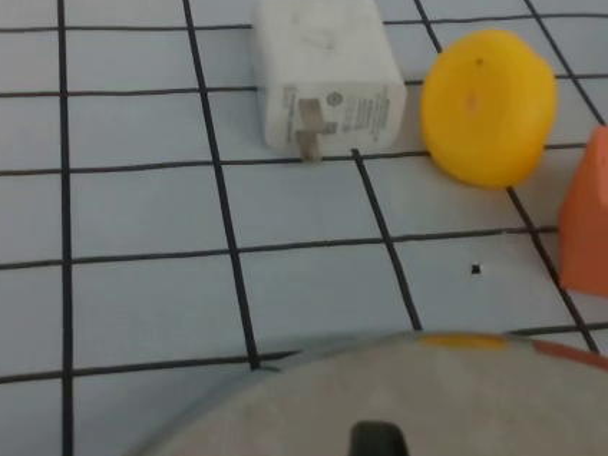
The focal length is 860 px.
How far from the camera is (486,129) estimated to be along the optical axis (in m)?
0.28

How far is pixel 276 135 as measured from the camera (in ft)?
0.95

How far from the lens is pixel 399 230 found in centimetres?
27.2

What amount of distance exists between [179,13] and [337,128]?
0.336ft

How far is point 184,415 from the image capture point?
0.21m

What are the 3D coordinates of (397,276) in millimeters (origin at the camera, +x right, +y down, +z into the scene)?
(28, 14, 257)

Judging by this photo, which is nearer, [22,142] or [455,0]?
[22,142]

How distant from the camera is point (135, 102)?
30.6cm

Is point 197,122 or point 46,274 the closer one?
point 46,274

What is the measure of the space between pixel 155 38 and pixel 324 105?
3.53 inches

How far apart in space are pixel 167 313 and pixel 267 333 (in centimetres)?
2.8

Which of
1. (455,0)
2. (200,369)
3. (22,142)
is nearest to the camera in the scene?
(200,369)

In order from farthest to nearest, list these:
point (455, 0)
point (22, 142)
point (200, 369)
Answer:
point (455, 0) > point (22, 142) > point (200, 369)

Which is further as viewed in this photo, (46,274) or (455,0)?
(455,0)

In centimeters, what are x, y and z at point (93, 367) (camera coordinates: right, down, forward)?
(-5.3, 3.6, 21.9)

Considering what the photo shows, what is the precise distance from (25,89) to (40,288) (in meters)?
0.10

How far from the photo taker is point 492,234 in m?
0.28

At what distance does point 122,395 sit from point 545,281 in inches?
5.13

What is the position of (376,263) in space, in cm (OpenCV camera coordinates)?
(2.2, 1.1, 25.9)

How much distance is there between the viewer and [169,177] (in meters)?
0.28

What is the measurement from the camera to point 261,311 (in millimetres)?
239

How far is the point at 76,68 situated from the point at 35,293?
0.11 m

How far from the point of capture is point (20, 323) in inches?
8.93
